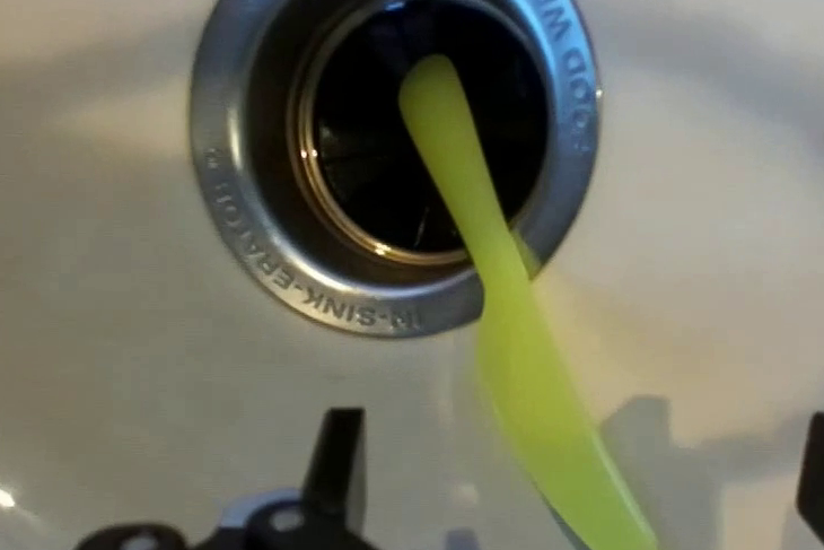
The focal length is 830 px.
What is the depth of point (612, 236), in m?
0.211
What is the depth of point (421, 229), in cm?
23.6
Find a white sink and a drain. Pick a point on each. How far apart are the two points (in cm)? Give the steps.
White sink: at (37, 321), depth: about 25.5 cm
Drain: at (228, 140), depth: about 23.2 cm
Offset in the image plane: about 8.1 cm
Depth offset = 25.5 - 23.2 = 2.3 cm
Distance = sqrt(offset in the image plane^2 + depth offset^2) = sqrt(8.1^2 + 2.3^2) = 8.4 cm
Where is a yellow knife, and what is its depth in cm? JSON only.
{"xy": [544, 411], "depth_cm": 19.8}
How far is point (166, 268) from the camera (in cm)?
24.3
